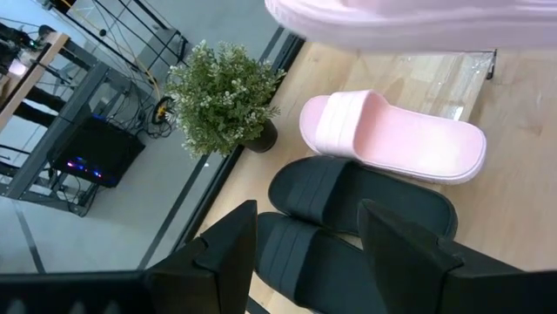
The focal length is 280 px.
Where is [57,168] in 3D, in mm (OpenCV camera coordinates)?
(-1615, 63, 2011)

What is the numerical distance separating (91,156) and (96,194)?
46.7 centimetres

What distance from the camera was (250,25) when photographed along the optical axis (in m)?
2.336

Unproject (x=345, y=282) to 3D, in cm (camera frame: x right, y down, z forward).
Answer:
(7.4, 13.8, 31.7)

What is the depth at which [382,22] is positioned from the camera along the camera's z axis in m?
0.149

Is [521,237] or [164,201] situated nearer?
[521,237]

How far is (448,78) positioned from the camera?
384mm

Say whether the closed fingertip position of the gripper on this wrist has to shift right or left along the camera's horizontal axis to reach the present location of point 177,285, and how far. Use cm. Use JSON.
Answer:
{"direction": "left", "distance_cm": 2.6}

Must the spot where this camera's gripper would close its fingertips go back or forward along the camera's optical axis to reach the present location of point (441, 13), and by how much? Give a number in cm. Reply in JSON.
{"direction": "forward", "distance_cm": 3.8}

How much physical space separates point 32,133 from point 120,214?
4.950ft

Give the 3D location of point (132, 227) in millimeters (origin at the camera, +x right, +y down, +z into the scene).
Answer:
(-1068, 483, 2019)

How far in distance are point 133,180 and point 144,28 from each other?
5.541 ft

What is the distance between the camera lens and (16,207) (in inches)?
122.39

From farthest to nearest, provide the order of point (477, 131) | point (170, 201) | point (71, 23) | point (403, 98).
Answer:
point (71, 23) > point (170, 201) > point (403, 98) > point (477, 131)

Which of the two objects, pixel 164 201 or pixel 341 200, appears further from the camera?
pixel 164 201

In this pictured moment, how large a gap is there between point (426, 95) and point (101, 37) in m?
2.919

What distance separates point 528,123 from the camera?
0.356 m

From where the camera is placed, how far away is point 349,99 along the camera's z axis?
377 millimetres

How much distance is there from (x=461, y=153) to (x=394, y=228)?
11.53 inches

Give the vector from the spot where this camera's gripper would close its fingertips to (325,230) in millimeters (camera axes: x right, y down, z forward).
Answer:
(44, 66, 229)

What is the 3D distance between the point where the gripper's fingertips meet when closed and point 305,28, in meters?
0.106

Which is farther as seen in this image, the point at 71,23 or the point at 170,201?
the point at 71,23

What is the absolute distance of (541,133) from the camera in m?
0.344

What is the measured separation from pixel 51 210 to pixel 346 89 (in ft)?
10.789

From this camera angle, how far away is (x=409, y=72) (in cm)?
41.8

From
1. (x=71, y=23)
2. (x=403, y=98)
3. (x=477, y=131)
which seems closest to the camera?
(x=477, y=131)

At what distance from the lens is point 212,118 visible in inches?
15.82
